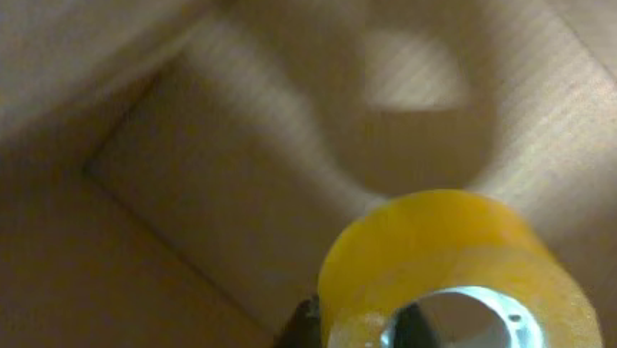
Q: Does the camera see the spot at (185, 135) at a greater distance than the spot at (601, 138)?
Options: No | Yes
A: Yes
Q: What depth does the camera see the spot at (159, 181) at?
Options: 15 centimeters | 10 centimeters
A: 15 centimeters
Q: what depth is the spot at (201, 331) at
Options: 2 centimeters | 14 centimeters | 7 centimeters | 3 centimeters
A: 14 centimeters
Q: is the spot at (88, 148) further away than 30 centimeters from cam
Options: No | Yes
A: No
